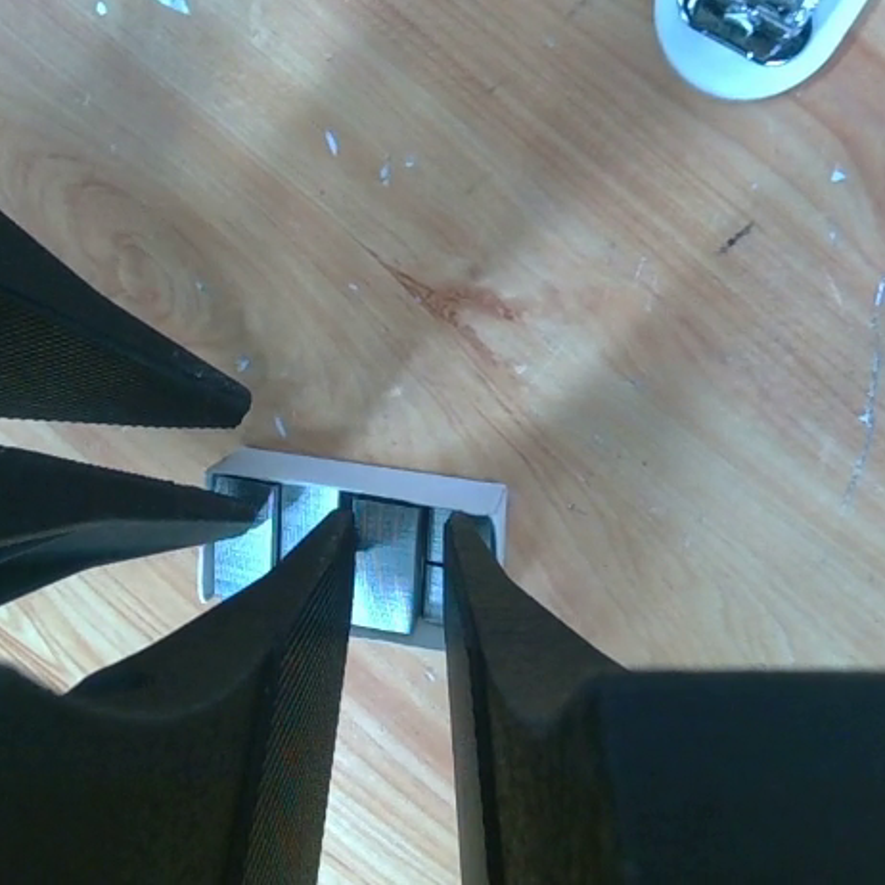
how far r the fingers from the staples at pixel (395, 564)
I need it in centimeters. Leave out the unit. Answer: 0.7
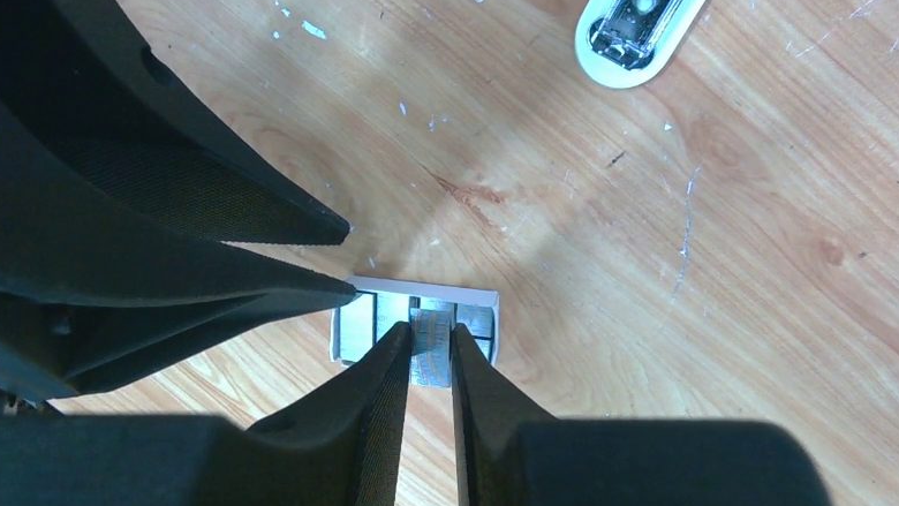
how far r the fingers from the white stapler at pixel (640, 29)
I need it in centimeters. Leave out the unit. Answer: 10.4
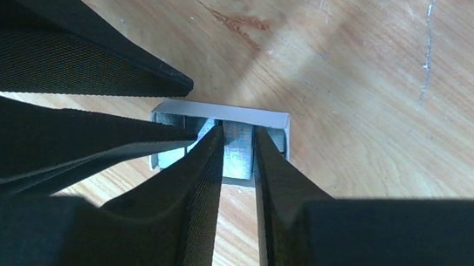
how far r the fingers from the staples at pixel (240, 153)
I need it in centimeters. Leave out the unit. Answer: 0.9
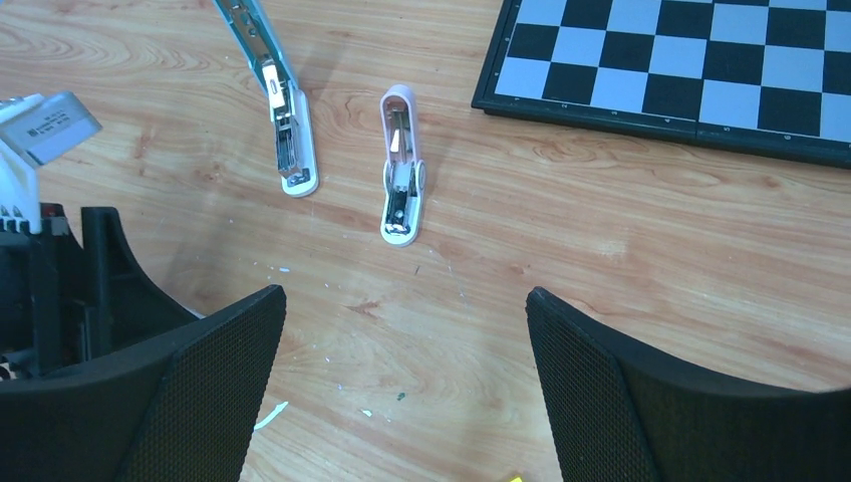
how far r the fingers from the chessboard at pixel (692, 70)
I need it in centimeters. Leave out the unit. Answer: 29.5
